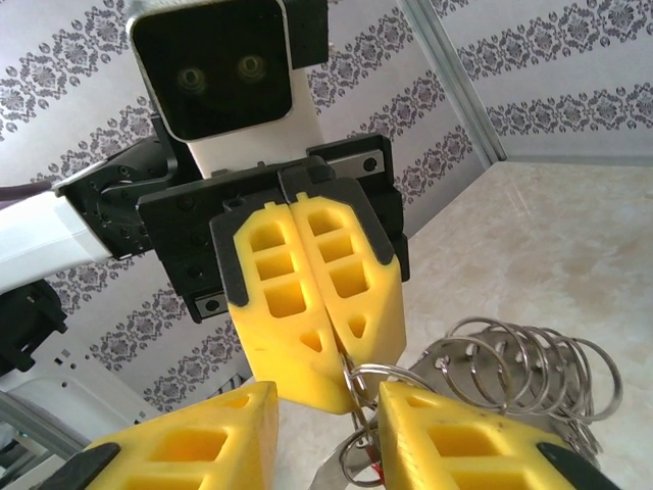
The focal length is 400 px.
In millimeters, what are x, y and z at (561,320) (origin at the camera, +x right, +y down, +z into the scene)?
(274, 82, 464)

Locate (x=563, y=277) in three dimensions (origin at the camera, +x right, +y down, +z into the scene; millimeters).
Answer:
(304, 36, 511)

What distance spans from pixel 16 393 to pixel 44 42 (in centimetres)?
52.4

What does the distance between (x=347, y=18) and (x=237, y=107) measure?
717 millimetres

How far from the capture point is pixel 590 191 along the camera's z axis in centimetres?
60.4

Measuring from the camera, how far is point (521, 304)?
20.36 inches

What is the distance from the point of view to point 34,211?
0.851 ft

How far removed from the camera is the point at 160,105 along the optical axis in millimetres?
127

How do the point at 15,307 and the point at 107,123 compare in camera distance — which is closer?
the point at 15,307

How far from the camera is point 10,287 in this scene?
312mm

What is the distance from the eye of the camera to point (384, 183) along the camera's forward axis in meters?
0.178

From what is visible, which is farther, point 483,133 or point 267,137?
point 483,133

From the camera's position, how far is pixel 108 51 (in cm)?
63.2

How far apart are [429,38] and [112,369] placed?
879 millimetres

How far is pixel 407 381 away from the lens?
0.109 m

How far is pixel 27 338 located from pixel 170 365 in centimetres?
43.4

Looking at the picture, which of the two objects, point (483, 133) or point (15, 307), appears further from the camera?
point (483, 133)

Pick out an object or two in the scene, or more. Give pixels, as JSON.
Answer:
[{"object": "pinched ring", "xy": [394, 370]}]
